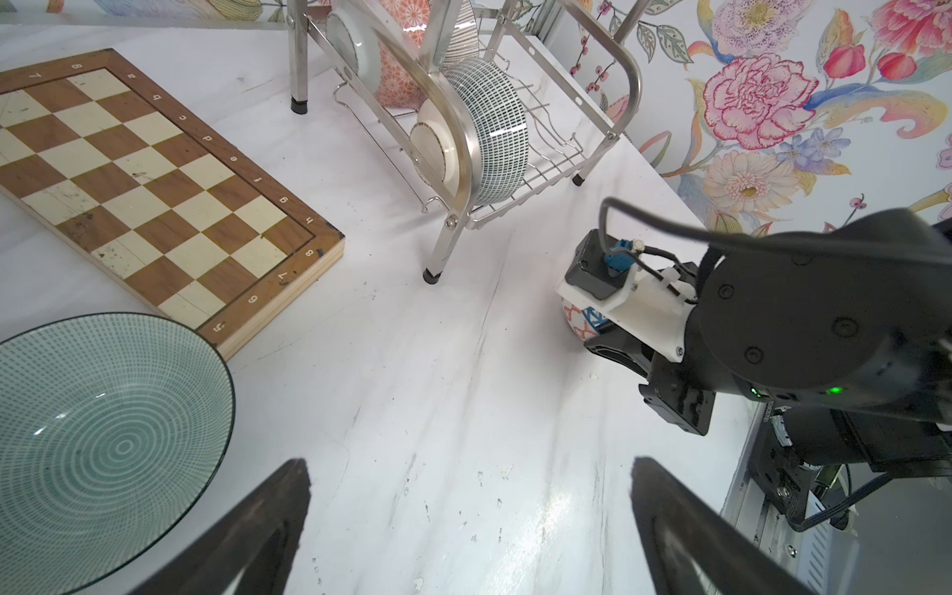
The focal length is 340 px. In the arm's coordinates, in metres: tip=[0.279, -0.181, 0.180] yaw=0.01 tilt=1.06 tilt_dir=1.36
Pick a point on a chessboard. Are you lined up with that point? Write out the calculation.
Chessboard: pixel (117, 168)
Going straight down, the gripper lands at: (377, 501)
Gap right in the image: about -0.209 m
Gap up in the image: about 0.187 m
Image right, in the arm's axes = (cos(yaw), sin(yaw)) = (cos(0.01), sin(0.01)) = (1.000, 0.010)
Image up, in the arm's axes = (-sin(yaw), cos(yaw)) = (-0.010, 1.000)
Move = gap right * image right + gap up * image up = -0.209 * (1.000, 0.010) + 0.187 * (-0.010, 1.000) = (-0.211, 0.185) m
New position = tip + move = (0.279, -0.181) + (-0.211, 0.185) = (0.068, 0.004) m
Distance to move = sqrt((-0.211)^2 + 0.185^2) = 0.281 m
Lined up (within 0.02 m)? 0.281 >= 0.02, so no
